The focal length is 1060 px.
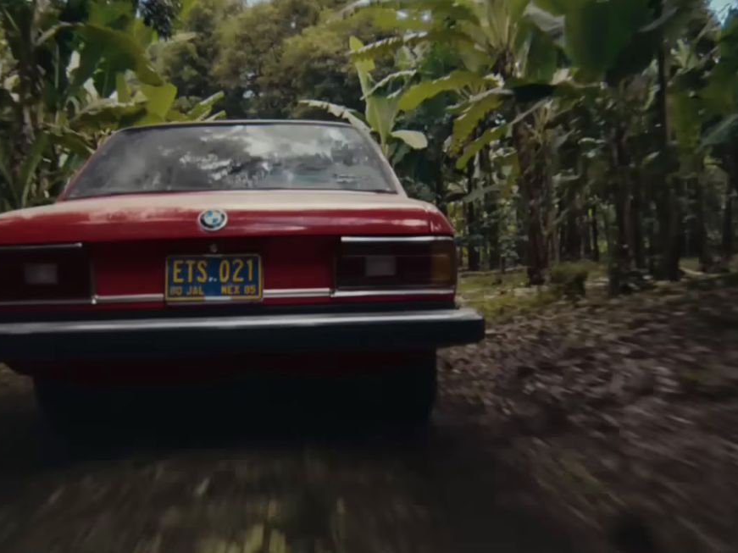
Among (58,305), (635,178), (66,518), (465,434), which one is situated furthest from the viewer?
(635,178)

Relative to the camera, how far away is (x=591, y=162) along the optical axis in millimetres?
10018

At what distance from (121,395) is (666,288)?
5.65 meters

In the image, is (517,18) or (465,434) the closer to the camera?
(465,434)

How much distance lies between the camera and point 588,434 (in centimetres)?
422

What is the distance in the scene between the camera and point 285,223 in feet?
11.7

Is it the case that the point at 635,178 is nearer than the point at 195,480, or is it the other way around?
the point at 195,480

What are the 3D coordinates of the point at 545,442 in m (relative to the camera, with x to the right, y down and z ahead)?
(0.65, 0.62, 4.05)

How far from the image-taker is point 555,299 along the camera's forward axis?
405 inches

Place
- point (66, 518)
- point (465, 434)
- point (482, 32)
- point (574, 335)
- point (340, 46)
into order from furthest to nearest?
point (340, 46) > point (482, 32) > point (574, 335) > point (465, 434) > point (66, 518)

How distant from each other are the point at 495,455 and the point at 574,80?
5.43m

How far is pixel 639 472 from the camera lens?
3547mm

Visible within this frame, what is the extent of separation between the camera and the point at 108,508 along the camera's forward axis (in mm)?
3023

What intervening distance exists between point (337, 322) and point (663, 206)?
6.19m

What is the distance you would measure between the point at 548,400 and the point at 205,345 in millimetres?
2163

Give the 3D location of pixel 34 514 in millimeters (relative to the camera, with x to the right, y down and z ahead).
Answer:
(-962, 688, 2973)

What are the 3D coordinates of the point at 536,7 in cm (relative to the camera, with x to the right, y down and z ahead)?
(129, -209, 845)

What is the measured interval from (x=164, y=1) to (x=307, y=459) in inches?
358

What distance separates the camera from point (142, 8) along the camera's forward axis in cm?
1159

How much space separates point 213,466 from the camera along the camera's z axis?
11.7 ft

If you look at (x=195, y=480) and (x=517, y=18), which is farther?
(x=517, y=18)

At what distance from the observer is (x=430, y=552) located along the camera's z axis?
2.65m

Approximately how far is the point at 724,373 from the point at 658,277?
480 cm
